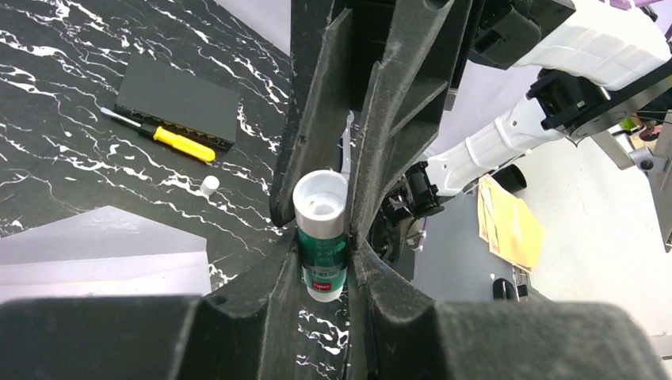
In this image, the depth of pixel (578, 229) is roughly 94 in.
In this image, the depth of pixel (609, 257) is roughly 85 in.
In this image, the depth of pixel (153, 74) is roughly 19 in.
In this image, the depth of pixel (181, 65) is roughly 21 in.
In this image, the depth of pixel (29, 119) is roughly 15 in.
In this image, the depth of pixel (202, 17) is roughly 25 in.
